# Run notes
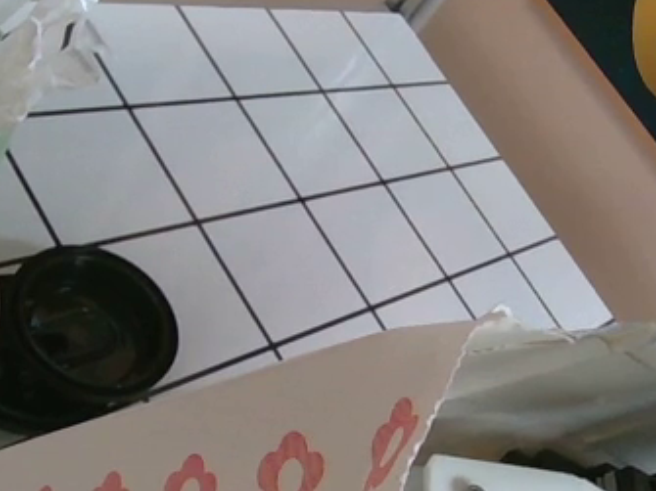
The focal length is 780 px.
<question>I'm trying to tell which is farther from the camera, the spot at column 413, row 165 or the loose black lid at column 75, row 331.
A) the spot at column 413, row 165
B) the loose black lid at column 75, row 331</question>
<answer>A</answer>
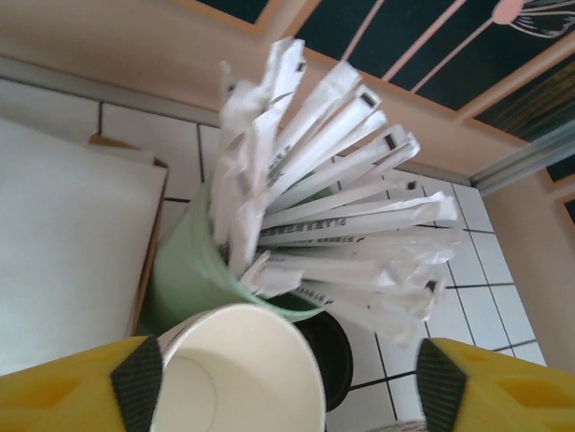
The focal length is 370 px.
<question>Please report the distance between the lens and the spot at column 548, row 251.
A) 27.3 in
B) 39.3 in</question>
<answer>A</answer>
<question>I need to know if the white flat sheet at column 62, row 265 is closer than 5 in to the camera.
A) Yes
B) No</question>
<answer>B</answer>
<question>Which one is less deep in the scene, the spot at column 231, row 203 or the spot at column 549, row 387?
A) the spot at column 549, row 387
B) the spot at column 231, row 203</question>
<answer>A</answer>
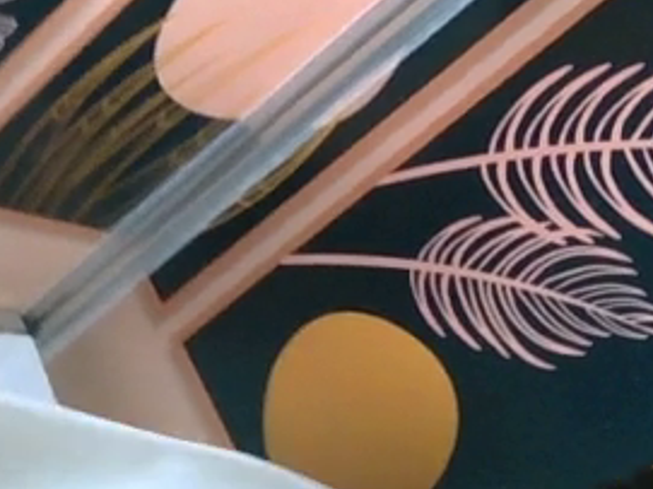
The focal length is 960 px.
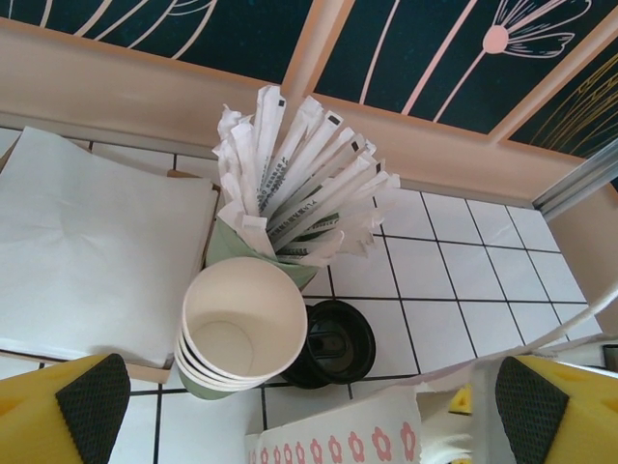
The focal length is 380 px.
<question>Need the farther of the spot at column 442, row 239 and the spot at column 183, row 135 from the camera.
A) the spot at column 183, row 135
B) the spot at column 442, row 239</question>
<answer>B</answer>
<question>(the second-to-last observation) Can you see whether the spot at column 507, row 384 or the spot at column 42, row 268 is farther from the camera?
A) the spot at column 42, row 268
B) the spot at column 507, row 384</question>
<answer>A</answer>
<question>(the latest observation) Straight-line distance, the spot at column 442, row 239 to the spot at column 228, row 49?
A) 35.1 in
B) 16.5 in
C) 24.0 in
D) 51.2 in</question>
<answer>B</answer>
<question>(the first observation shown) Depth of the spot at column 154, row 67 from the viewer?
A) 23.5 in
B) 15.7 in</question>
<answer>A</answer>
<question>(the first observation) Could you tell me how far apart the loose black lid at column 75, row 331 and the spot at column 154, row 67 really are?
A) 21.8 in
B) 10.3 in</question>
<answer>B</answer>
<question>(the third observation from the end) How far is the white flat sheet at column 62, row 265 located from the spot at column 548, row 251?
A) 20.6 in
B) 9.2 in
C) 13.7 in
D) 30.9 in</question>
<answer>D</answer>
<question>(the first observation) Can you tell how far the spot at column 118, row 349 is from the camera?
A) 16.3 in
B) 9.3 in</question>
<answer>A</answer>
